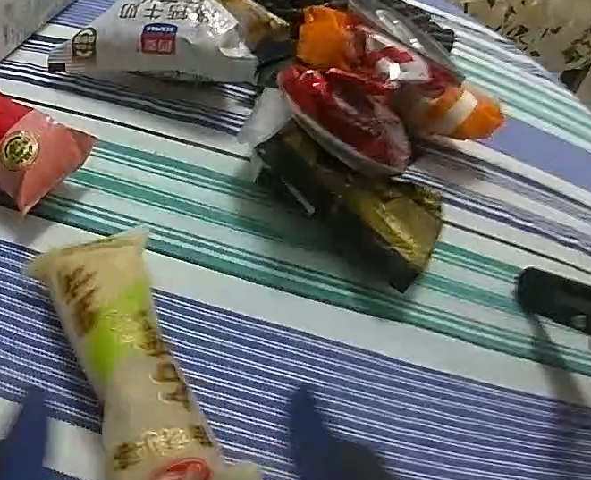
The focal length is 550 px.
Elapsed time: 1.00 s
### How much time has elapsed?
The elapsed time is 1.00 s.

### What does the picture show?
Several wrapped snacks or candies lie on a striped cloth, with blurry gripper fingers at the bottom edge.

### i need the depth for the pale yellow-green snack wrapper near 139,376
Answer in a sentence.
The pale yellow-green snack wrapper near 139,376 appears at a camera distance of 12.7 centimeters.

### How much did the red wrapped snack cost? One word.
Unknown

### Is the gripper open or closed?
The gripper looks open, with a gap between its blurry fingers.

